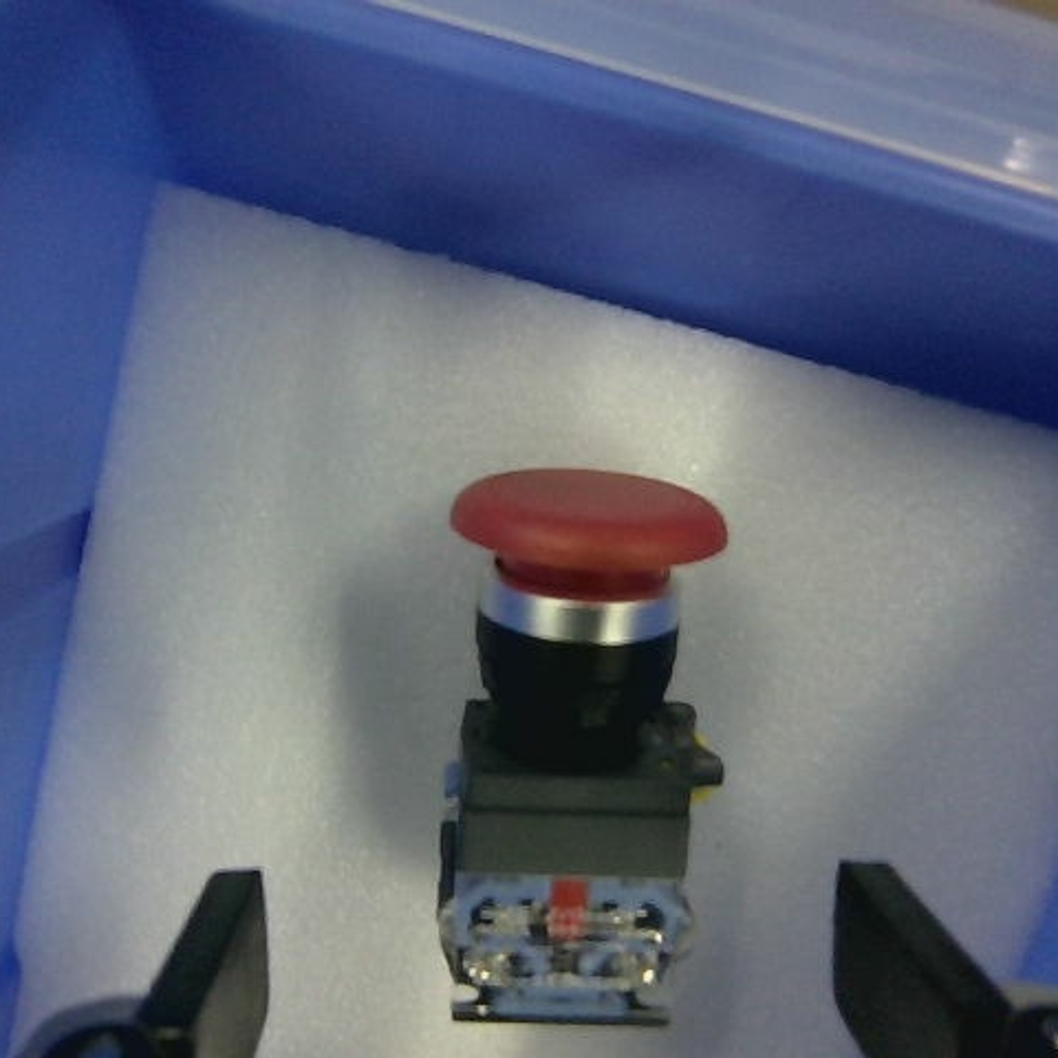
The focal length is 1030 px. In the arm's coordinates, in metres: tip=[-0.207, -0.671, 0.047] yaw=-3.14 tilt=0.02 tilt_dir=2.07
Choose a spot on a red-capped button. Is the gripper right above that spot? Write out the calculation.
Red-capped button: pixel (565, 530)
Spot straight below the gripper: (544, 898)
Gap right in the image ≈ 0.002 m
Gap up in the image ≈ 0.060 m
Image right, in the arm's axes = (cos(yaw), sin(yaw)) = (cos(-3.14), sin(-3.14)) = (-1.000, -0.002)
Image up, in the arm's axes = (-sin(yaw), cos(yaw)) = (0.002, -1.000)
Move = gap right × image right + gap up × image up = 0.002 × (-1.000, -0.002) + 0.060 × (0.002, -1.000) = (-0.002, -0.060) m
New position = tip + move = (-0.207, -0.671) + (-0.002, -0.060) = (-0.209, -0.731) m
Length of the move = √((-0.002)² + (-0.060)²) = 0.060 m
Lined up (within 0.02 m)? 0.060 ≥ 0.02, so no
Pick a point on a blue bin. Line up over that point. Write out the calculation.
Blue bin: pixel (840, 208)
Spot straight below the gripper: (544, 898)
Gap right in the image ≈ 0.036 m
Gap up in the image ≈ 0.100 m
Image right, in the arm's axes = (cos(yaw), sin(yaw)) = (cos(-3.14), sin(-3.14)) = (-1.000, -0.002)
Image up, in the arm's axes = (-sin(yaw), cos(yaw)) = (0.002, -1.000)
Move = gap right × image right + gap up × image up = 0.036 × (-1.000, -0.002) + 0.100 × (0.002, -1.000) = (-0.036, -0.100) m
New position = tip + move = (-0.207, -0.671) + (-0.036, -0.100) = (-0.243, -0.771) m
Length of the move = √((-0.036)² + (-0.100)²) = 0.106 m
Already lined up (within 0.02 m)? 0.106 ≥ 0.02, so no
